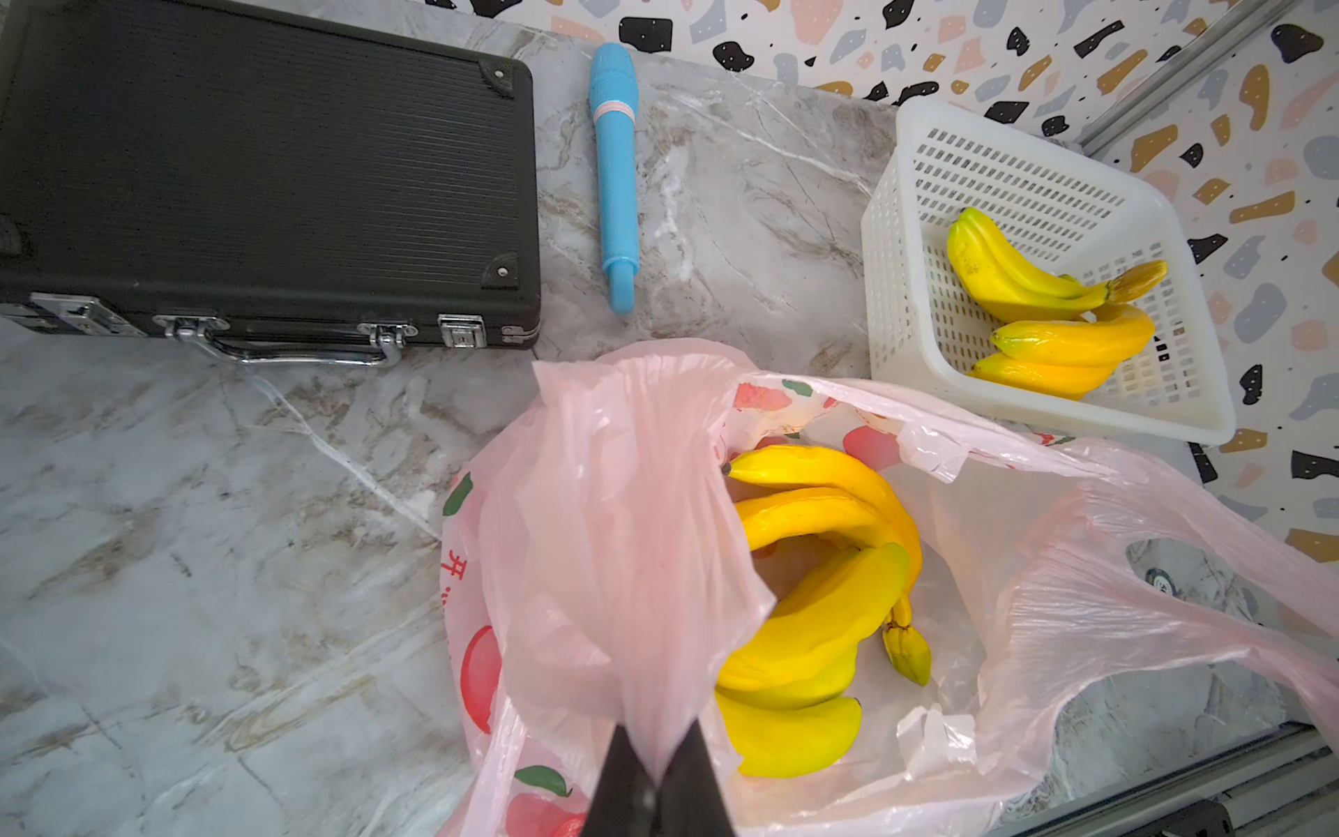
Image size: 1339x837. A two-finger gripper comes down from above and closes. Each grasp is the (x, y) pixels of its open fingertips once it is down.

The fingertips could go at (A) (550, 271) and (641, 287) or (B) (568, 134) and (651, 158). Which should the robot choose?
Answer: B

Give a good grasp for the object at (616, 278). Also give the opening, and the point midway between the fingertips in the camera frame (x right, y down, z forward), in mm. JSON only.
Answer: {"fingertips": [[584, 186], [641, 195]], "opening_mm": 51, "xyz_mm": [-43, -202, 414]}

